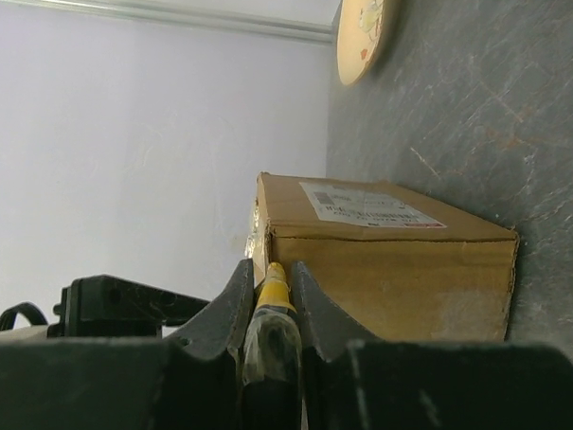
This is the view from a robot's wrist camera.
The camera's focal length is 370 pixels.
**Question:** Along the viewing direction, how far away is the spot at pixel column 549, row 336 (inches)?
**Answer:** About 7.3in.

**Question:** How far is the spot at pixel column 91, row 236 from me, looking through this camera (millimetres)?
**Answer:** About 706mm.

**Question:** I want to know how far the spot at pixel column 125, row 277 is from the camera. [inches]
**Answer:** About 27.7in.

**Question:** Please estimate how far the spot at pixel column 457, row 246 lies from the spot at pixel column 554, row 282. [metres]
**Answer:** About 0.047m.

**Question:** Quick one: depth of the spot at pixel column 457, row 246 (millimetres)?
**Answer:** About 200mm.

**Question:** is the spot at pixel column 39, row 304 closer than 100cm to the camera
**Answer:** Yes.

